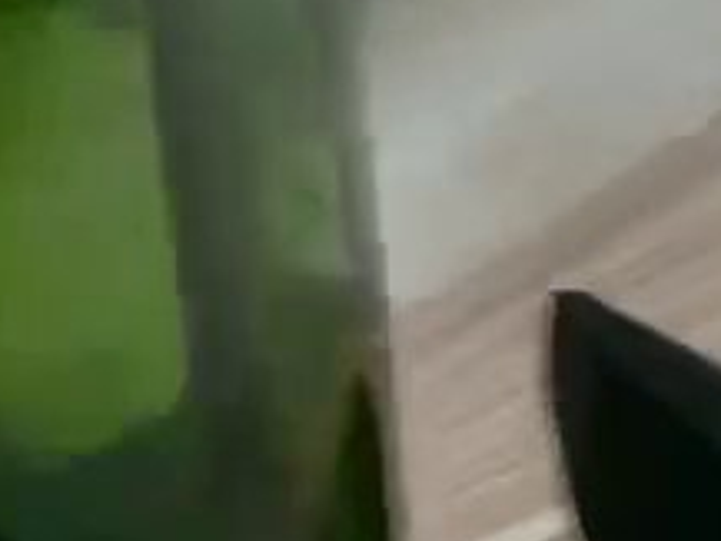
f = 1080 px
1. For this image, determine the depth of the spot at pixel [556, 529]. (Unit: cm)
24 cm.
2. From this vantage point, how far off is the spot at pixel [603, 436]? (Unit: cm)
9 cm.
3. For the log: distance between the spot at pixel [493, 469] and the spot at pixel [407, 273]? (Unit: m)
0.05 m.
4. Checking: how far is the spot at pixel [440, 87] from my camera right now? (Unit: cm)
19 cm.
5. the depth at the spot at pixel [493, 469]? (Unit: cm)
23 cm.
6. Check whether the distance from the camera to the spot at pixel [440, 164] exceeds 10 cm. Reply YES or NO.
YES.
